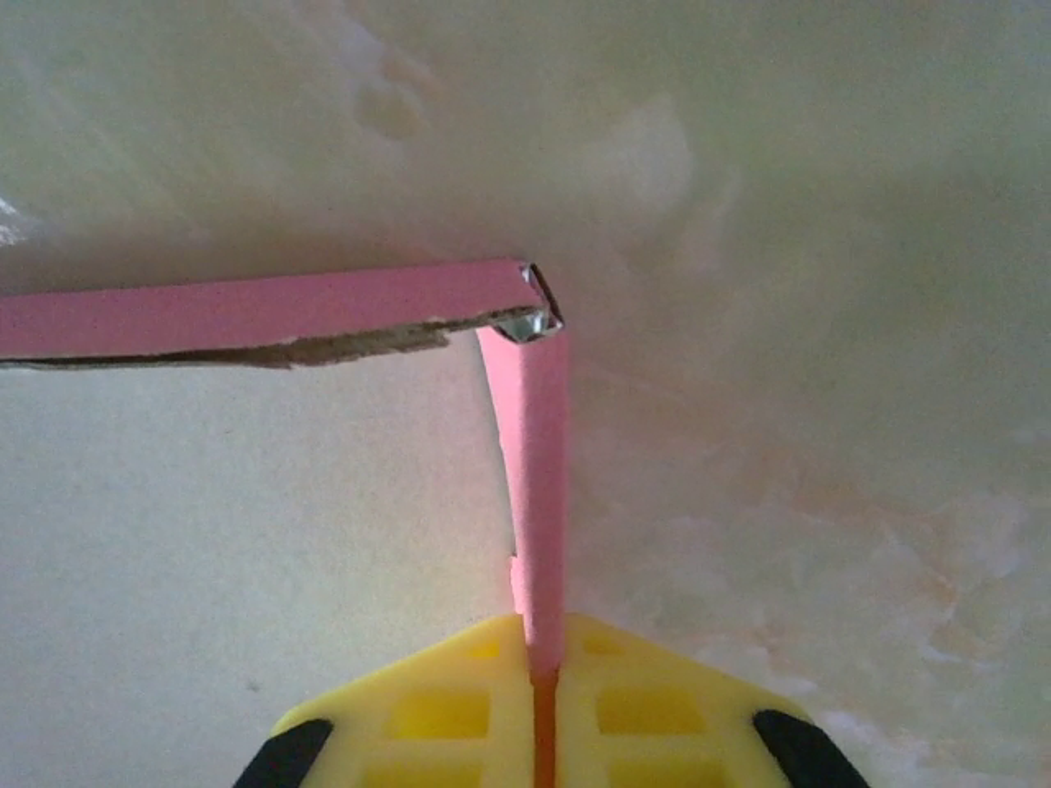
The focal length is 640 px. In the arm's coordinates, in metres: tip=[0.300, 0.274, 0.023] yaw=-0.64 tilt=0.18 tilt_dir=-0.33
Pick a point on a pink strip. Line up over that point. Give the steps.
Pink strip: at (257, 312)
Where the gripper would land: (528, 592)
Error right in the picture ≈ -0.032 m
Error up in the picture ≈ 0.051 m
Picture right, in the arm's axes = (cos(yaw), sin(yaw)) = (cos(-0.64), sin(-0.64)) = (0.802, -0.597)
Picture up, in the arm's axes = (-sin(yaw), cos(yaw)) = (0.597, 0.802)
Move = error right · picture right + error up · picture up = -0.032 · (0.802, -0.597) + 0.051 · (0.597, 0.802) = (0.005, 0.060) m
New position = tip + move = (0.300, 0.274) + (0.005, 0.060) = (0.305, 0.334) m
Distance to move = √(0.005² + 0.060²) = 0.060 m
Lined up already (within 0.02 m)? 0.060 ≥ 0.02, so no
